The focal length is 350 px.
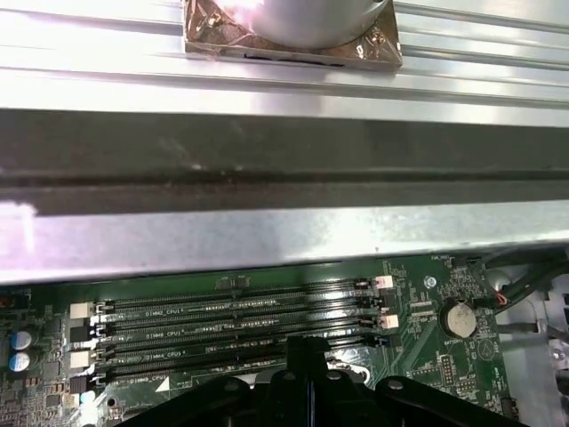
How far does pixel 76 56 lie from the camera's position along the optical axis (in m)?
0.22

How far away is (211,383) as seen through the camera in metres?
0.10

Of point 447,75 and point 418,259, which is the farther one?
point 447,75

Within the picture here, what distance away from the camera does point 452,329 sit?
20.5 centimetres

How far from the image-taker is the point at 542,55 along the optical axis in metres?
0.31

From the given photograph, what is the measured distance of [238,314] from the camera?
7.18 inches

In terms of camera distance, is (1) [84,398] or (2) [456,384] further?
(2) [456,384]

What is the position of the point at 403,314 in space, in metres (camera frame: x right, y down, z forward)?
(0.071, 0.057, 0.206)

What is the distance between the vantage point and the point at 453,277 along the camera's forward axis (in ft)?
0.72

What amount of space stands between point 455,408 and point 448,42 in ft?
0.96

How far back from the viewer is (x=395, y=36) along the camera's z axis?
0.26 m

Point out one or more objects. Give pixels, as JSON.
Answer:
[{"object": "metal wall", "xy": [285, 222]}]

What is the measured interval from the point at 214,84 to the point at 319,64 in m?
0.08

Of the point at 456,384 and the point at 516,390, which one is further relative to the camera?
the point at 516,390

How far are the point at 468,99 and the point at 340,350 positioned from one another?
230 mm

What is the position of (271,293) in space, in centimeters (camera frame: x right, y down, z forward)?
(-0.6, 4.0, 18.9)

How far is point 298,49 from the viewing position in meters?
0.25

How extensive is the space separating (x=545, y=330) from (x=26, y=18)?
1.293 ft
